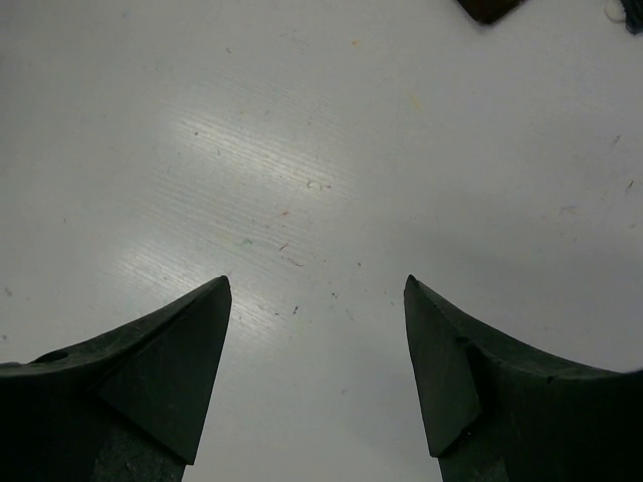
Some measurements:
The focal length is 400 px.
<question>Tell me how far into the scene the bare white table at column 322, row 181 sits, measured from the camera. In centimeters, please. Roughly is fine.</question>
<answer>32cm</answer>
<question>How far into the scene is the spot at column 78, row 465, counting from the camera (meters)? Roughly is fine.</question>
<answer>0.07m</answer>
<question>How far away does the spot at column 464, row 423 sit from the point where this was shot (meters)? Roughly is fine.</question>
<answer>0.08m</answer>
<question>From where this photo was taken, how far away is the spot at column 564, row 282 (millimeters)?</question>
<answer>296mm</answer>
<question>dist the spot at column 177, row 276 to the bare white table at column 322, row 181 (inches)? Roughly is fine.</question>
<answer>6in</answer>
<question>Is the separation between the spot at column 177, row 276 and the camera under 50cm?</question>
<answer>Yes</answer>
